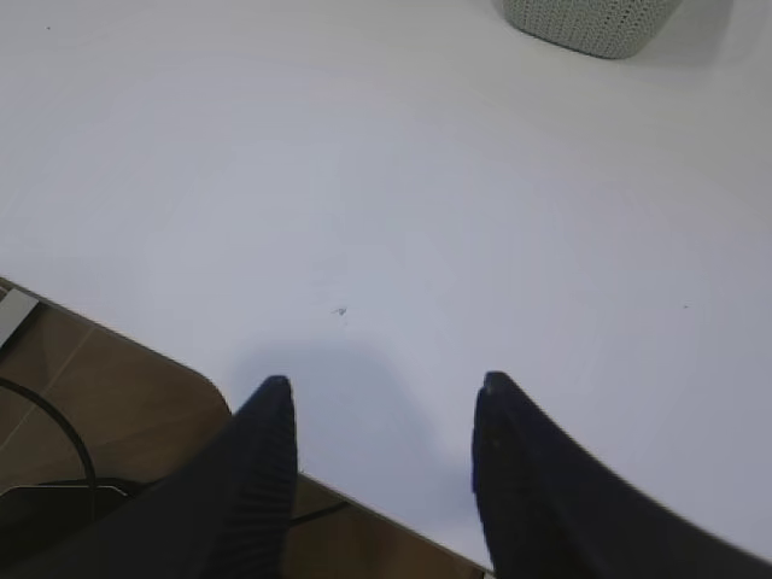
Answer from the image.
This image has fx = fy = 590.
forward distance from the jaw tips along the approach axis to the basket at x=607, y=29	38.9 centimetres
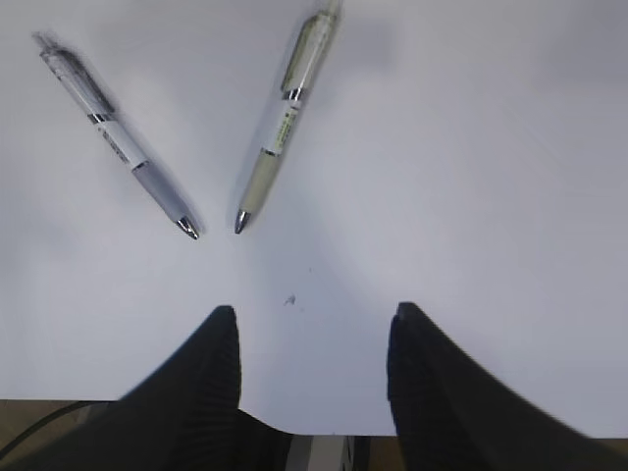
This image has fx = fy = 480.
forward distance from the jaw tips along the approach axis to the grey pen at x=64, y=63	19.9 centimetres
